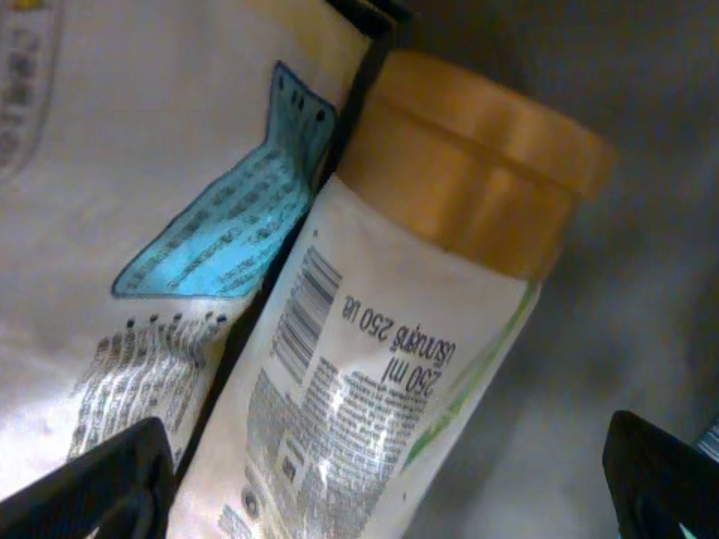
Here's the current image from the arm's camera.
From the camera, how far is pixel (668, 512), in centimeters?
6.8 centimeters, roughly.
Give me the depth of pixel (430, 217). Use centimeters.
9.2 centimeters, roughly.
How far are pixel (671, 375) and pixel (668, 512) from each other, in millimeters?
About 62 millimeters, straight-line.
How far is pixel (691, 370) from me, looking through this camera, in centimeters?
Depth: 11.8 centimeters.
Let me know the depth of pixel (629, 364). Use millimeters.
About 121 millimeters from the camera.
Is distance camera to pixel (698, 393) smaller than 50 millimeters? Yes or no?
no
